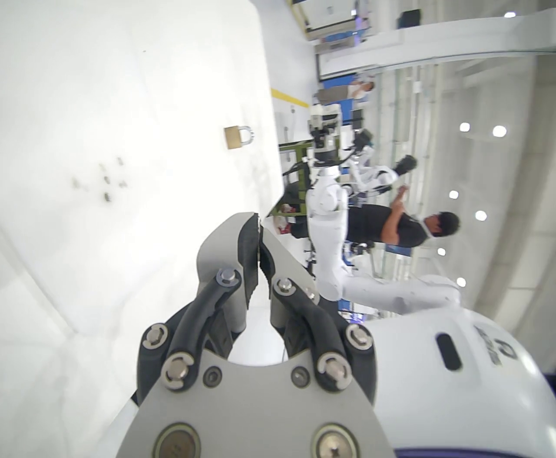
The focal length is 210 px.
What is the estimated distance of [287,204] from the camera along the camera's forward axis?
7.423 ft

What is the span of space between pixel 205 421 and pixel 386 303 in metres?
0.657

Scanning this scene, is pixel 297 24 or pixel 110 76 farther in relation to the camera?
pixel 297 24

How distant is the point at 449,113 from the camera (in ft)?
13.532

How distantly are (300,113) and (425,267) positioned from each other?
4.946 meters

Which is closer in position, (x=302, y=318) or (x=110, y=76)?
(x=302, y=318)

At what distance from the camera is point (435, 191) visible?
15.571 ft

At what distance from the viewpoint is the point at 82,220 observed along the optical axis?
0.651 ft

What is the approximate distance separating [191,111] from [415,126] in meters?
5.976

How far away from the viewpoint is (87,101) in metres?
0.197

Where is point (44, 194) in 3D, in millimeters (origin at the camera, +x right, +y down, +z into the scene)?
(-190, -33, 169)

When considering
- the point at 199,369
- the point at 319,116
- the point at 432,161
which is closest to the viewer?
the point at 199,369

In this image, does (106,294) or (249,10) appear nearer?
(106,294)

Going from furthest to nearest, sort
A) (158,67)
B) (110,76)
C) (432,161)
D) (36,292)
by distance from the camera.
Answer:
(432,161), (158,67), (110,76), (36,292)

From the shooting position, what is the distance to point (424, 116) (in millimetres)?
4391

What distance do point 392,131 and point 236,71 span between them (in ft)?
19.034

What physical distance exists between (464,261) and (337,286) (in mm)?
5676

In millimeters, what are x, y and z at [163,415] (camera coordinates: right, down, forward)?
(-25, 46, 49)

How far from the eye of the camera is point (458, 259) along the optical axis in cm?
450.9

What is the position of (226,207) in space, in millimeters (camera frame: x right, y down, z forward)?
(-78, -52, 456)

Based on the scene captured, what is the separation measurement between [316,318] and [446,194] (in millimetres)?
6135

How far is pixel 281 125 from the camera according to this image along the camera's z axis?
2.798 meters

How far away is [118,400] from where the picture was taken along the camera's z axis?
0.228 meters
